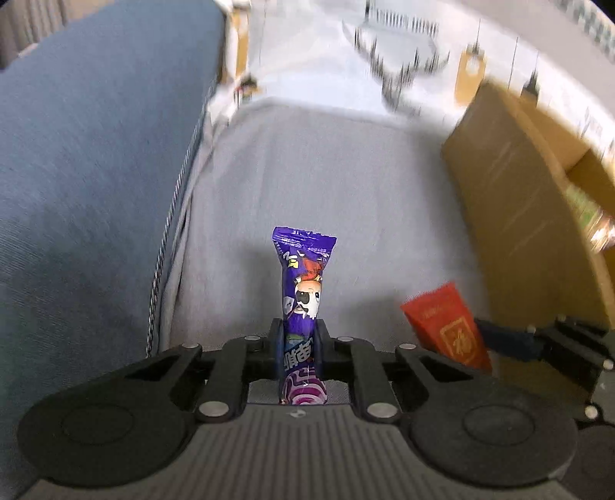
Q1. What's the distance between the surface at (334, 279) and the surface at (182, 151) (mm)? No need to be exact. Tell me briefly.
A1. 151 mm

Q2. How far off is the surface at (303, 38) from the surface at (257, 183) (mm)? No need to be exact. Tell me briefly.
A2. approx 288 mm

Q3. If you measured straight from the surface at (388, 230) to the surface at (280, 342) with a ruler, what would you get (mm)? No need to be exact. Tell me briefly.
A3. Somewhere around 180 mm.

Q4. From where the camera sits, does the surface at (388, 230) lie nearer than the surface at (295, 104)? Answer yes or no.
A4. Yes.

